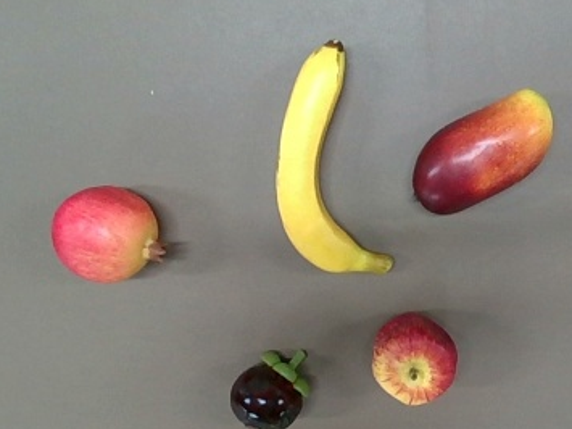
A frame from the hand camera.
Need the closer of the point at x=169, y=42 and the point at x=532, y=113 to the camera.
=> the point at x=532, y=113
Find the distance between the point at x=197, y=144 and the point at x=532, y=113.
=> 27 centimeters
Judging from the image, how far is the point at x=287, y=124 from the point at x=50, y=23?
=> 21 centimeters
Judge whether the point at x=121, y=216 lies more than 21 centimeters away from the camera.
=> yes
